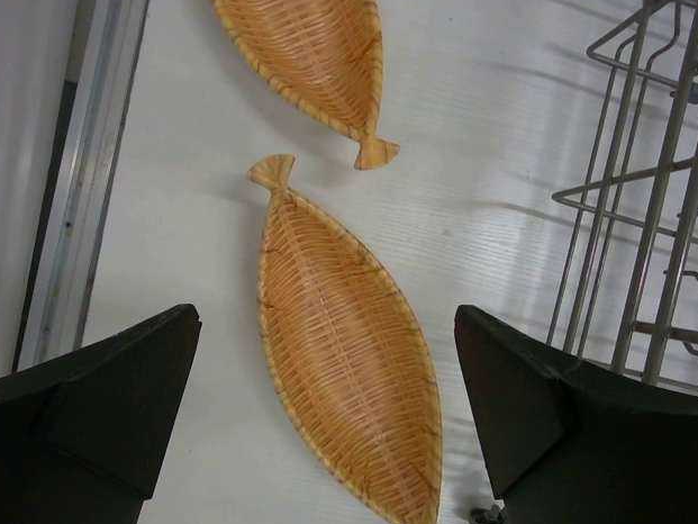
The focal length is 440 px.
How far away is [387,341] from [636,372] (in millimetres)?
210

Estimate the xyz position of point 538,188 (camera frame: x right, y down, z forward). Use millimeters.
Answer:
(152, -59, 351)

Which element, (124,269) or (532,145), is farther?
(532,145)

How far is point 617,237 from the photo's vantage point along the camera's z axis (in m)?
0.359

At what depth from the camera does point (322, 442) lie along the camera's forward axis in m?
0.298

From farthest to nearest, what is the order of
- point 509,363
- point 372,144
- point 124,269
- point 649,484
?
1. point 124,269
2. point 372,144
3. point 509,363
4. point 649,484

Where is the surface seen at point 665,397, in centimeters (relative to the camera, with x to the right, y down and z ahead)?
(5.2, 2.2, 7.1)

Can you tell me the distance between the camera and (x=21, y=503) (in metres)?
0.069

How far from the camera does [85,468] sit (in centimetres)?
8.3

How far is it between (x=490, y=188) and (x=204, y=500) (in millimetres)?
320

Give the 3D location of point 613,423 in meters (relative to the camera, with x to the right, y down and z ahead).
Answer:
(0.039, 0.024, 0.064)

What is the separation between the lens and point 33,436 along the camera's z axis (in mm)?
69

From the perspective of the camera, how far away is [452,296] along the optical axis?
342mm

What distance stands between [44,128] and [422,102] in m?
0.300

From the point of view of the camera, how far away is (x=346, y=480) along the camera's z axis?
0.292 metres

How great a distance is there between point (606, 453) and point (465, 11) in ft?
1.183

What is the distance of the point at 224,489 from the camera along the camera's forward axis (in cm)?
31.9

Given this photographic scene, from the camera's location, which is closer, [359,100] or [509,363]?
[509,363]

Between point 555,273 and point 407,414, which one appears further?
point 555,273

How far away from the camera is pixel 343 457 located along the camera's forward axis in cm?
30.2

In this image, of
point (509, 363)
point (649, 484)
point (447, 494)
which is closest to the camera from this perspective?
point (649, 484)

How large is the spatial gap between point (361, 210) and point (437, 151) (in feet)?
0.250

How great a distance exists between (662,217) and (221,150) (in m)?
0.357
